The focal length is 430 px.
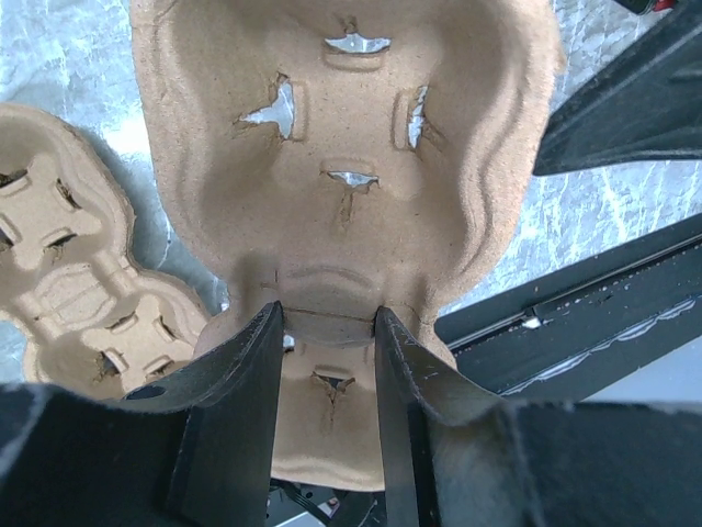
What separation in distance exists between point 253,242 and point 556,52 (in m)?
0.101

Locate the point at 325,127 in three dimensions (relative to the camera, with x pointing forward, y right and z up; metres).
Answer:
(0.150, -0.009, 0.048)

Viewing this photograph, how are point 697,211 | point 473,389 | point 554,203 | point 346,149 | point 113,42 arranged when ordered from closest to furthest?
point 473,389 → point 346,149 → point 113,42 → point 554,203 → point 697,211

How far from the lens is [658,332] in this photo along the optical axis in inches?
19.46

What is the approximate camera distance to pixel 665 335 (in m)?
0.498

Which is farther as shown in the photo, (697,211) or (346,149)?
(697,211)

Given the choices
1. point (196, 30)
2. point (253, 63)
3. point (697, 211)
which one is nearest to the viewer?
point (196, 30)

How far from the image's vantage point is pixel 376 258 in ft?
0.480

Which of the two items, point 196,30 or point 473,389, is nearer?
point 473,389

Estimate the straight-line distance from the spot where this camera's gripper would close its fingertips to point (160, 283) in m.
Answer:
0.156

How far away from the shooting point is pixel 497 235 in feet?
0.394

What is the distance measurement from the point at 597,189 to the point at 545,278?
0.345 ft

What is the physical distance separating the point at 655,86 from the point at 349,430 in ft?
0.511

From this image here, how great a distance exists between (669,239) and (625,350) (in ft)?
0.449

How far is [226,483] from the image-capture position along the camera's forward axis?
0.240ft

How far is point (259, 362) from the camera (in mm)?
99

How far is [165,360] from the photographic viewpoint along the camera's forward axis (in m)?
0.308

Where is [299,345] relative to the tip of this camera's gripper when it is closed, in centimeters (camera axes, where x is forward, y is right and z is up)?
(2.0, -1.4, -1.3)

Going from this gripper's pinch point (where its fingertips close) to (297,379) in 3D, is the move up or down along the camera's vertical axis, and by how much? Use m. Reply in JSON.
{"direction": "down", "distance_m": 0.029}

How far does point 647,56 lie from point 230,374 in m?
0.113

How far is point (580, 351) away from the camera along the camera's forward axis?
1.520ft

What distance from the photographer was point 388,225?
151 millimetres

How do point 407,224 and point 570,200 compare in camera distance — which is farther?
point 570,200

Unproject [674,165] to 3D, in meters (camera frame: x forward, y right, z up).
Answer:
(0.464, 0.354, 0.110)

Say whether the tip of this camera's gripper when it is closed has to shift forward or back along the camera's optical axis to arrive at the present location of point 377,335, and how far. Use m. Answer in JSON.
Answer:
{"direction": "back", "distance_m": 0.021}

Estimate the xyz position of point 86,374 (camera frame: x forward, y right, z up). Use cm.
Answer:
(27.3, -16.9, -7.0)

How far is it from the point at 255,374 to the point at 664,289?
0.551 m
